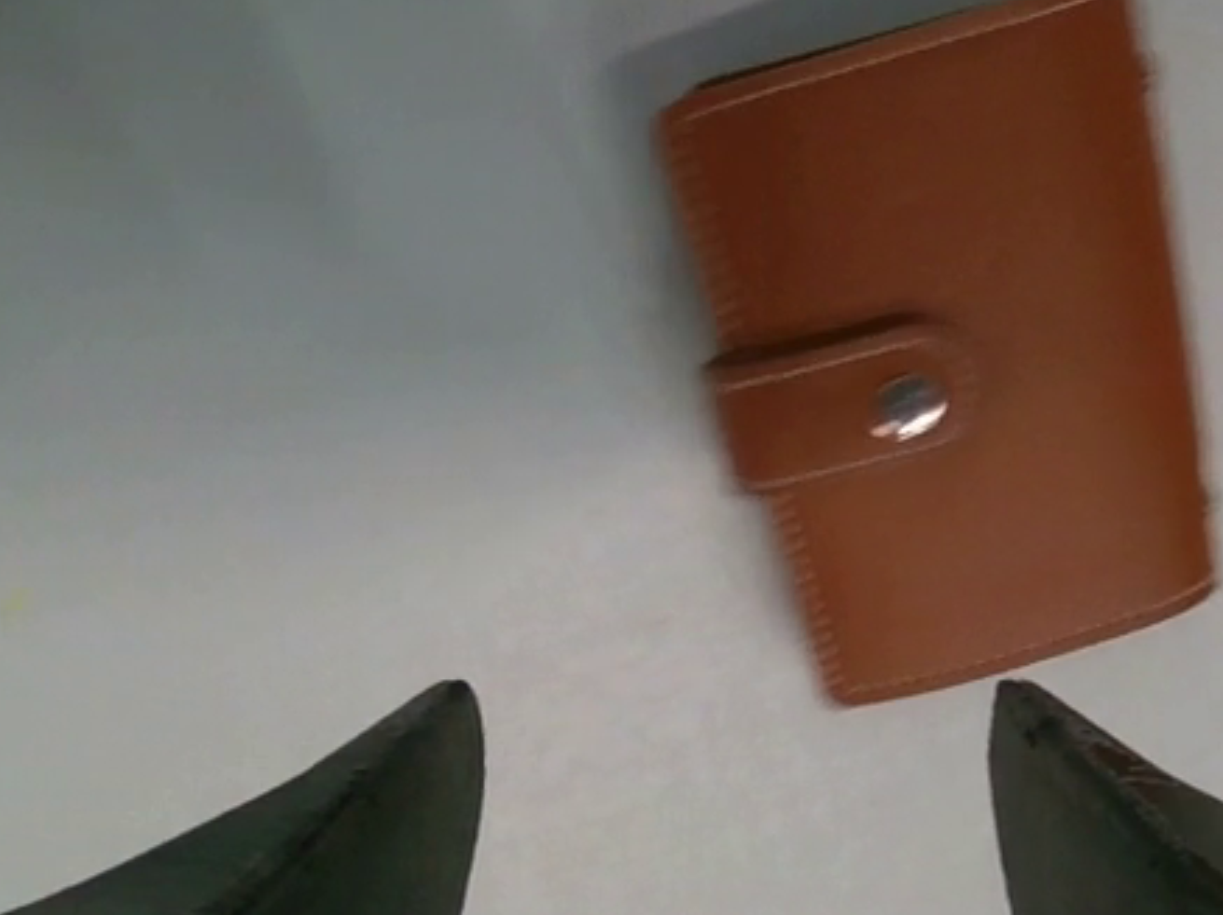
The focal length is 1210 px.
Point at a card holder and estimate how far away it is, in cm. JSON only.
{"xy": [916, 172], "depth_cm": 17.9}
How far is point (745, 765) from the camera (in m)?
0.23
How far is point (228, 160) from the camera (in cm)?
18.2
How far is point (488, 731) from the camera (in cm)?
22.1
